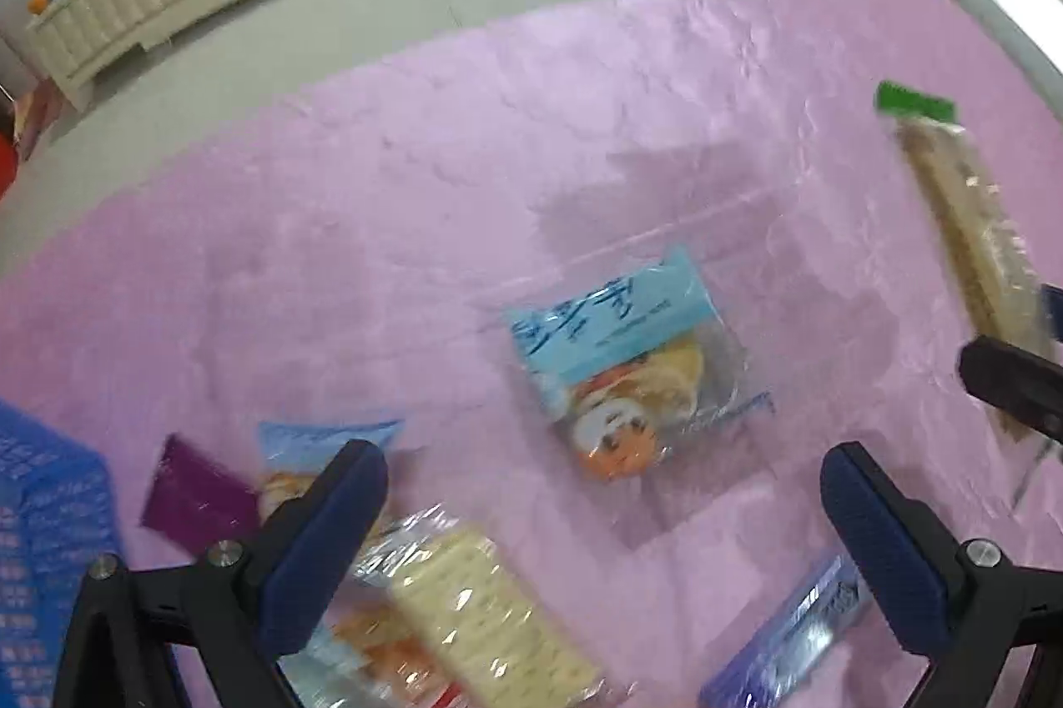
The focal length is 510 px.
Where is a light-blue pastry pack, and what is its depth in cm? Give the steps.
Position in the image: (636, 364)
Edge pixels: (543, 406), (722, 322)
Apparent size = √((722 − 543)² + (406 − 322)²) = 198 px
Actual size ≈ 6.9 cm
Depth = focal length × actual size ÷ apparent size = 510 × 6.9 ÷ 198 = 17.8 cm
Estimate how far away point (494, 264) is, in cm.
22.1
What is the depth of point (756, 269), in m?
0.227
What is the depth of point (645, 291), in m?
0.182
